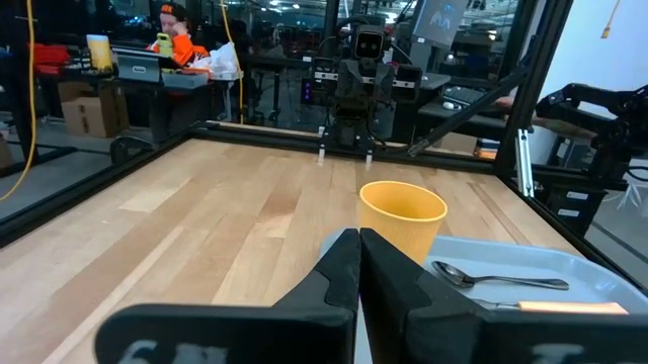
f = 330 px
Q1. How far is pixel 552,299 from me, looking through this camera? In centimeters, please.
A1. 36 cm.

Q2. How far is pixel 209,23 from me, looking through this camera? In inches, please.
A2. It's roughly 114 in from the lens.

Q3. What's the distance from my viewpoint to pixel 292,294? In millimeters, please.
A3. About 62 mm.

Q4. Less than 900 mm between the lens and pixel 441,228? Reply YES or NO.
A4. YES.

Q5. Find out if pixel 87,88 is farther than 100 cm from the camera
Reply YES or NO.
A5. YES.

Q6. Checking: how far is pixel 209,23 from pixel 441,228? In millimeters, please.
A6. approx 3080 mm

